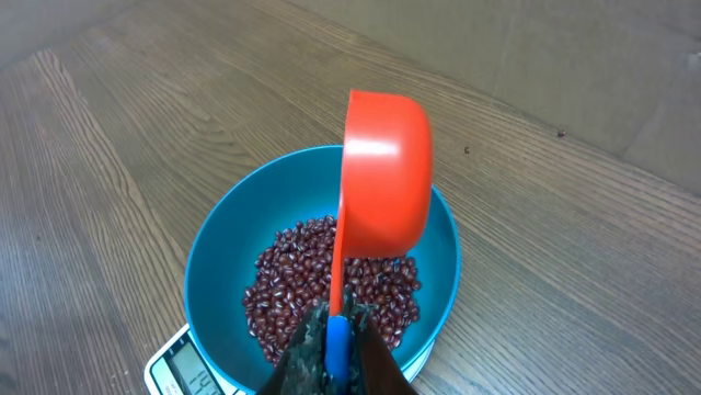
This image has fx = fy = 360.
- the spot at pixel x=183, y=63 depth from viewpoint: 579 mm
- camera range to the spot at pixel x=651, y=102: 291 mm
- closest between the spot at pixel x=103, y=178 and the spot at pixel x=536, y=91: the spot at pixel x=536, y=91
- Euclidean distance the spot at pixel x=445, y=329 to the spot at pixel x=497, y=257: 78 mm
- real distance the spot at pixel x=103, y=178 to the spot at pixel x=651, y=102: 577 mm
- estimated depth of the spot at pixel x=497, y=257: 301 mm
